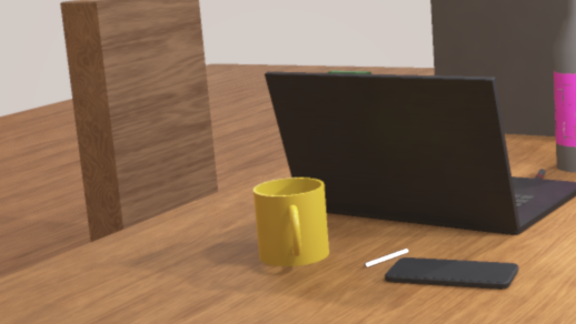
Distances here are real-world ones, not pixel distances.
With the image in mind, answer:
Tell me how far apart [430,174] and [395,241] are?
0.318 ft

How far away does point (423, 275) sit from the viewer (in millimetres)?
1210

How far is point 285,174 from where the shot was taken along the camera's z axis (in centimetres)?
175.8

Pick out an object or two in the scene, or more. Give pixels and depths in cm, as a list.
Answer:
- mug [291, 221]: 126.0 cm
- phone [453, 273]: 120.9 cm

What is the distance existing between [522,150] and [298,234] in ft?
2.158

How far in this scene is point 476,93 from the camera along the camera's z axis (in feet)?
4.195

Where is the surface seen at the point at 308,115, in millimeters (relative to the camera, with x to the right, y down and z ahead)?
(28, -62, 1446)

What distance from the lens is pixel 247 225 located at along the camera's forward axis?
1.489m

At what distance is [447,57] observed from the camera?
2.225 m

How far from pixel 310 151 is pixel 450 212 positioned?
0.213m

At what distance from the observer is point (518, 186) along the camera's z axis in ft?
5.003

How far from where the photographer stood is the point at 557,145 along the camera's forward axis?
1.641 m

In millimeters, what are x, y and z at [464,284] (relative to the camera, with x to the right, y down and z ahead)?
(193, 135, 1185)

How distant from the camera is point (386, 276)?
1.221m
